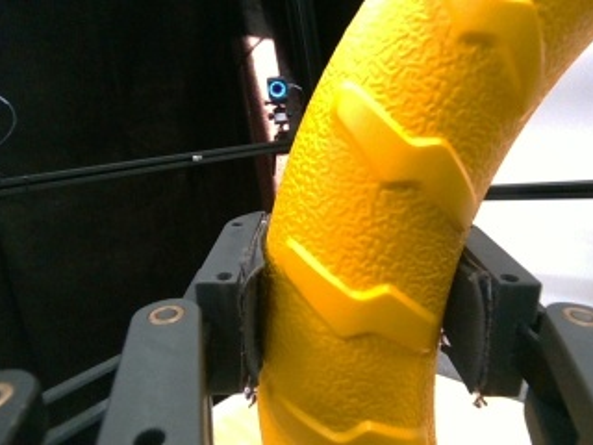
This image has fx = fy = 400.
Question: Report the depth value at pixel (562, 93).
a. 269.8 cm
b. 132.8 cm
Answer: b.

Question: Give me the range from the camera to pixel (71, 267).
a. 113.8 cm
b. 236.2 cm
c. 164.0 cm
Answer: a.

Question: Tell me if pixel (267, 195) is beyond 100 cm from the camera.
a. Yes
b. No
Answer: a.

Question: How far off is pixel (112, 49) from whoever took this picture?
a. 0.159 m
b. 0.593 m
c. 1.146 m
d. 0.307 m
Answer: c.

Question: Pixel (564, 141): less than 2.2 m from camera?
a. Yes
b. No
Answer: a.

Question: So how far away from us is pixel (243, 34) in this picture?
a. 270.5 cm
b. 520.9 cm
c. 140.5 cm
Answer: c.

